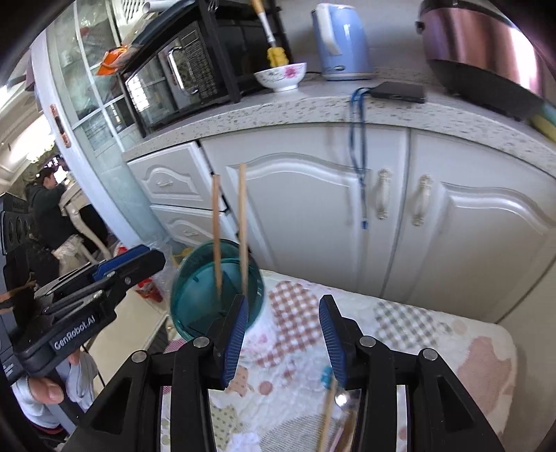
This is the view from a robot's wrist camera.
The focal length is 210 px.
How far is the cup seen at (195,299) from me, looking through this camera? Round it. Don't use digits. twenty-six centimetres
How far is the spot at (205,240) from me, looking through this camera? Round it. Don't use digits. seventy-four centimetres
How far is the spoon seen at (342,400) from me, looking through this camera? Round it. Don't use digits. twenty-two centimetres
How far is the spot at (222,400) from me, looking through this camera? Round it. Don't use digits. twenty-four centimetres
